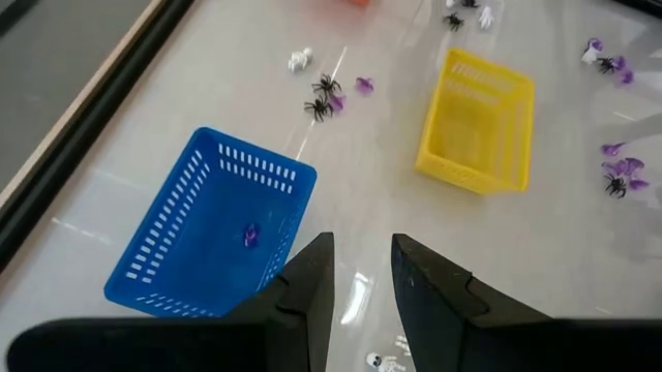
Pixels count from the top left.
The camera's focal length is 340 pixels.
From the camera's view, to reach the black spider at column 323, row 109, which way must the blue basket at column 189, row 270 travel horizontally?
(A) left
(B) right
(B)

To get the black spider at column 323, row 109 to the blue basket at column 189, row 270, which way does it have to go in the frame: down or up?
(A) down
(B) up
(A)

